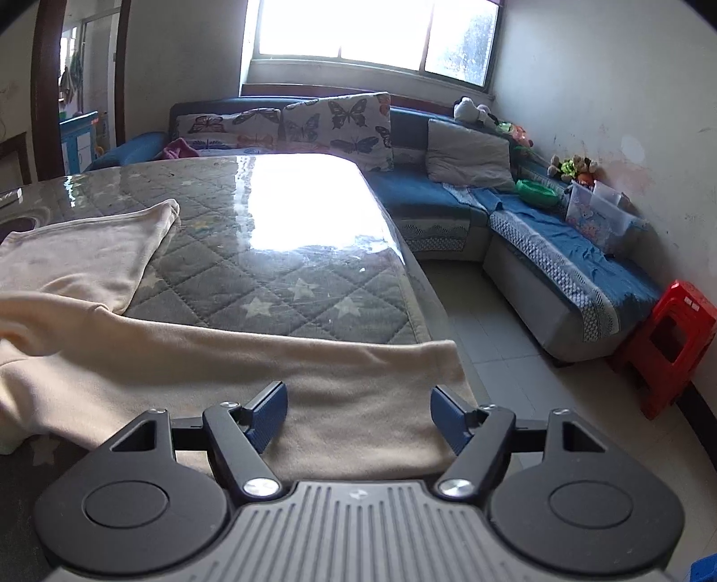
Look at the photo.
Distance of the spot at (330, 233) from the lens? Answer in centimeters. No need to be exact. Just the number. 32
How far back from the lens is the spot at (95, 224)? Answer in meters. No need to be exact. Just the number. 0.29
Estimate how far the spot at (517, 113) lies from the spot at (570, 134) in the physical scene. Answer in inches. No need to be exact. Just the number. 25
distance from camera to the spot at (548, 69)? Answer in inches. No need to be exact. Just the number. 66
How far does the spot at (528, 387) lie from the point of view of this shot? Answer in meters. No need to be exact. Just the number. 1.10
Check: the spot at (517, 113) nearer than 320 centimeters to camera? yes
